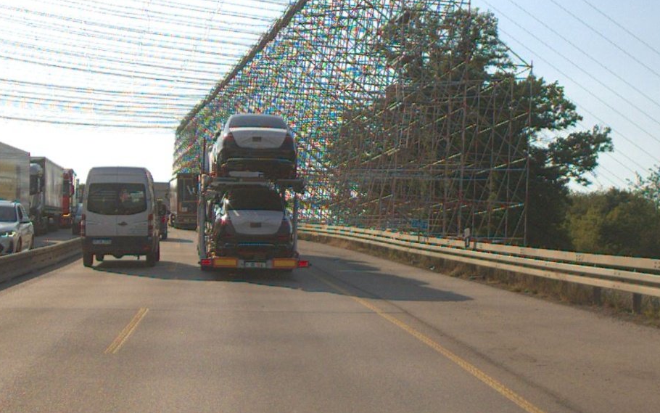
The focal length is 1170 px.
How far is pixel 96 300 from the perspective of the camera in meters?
20.1

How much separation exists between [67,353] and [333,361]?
2871 millimetres

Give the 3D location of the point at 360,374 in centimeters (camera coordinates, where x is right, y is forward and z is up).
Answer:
(29, 1120, -153)

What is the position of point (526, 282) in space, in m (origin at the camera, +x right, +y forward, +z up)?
(4.07, 24.53, -1.51)

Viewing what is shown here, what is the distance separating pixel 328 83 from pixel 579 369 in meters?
59.4

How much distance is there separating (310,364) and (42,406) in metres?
3.66

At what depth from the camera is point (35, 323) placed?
15.8 m

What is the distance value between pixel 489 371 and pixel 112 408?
13.4ft

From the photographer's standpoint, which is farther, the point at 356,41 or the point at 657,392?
the point at 356,41

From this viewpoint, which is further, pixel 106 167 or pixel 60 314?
pixel 106 167

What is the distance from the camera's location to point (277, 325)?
52.1ft

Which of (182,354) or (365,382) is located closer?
(365,382)

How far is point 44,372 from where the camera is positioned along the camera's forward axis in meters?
10.9

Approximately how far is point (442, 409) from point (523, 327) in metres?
6.96

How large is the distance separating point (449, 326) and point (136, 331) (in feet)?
13.9

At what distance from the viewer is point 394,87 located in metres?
61.0

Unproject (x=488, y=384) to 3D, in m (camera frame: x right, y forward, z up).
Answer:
(1.42, 10.59, -1.52)

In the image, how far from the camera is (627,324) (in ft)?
55.4

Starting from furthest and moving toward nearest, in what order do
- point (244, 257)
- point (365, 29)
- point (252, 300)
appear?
1. point (365, 29)
2. point (244, 257)
3. point (252, 300)

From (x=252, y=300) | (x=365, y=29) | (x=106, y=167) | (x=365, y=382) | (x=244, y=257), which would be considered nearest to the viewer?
(x=365, y=382)

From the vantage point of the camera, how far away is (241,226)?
26.7 m

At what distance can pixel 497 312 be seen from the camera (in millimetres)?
18644

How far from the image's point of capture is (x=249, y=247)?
1060 inches
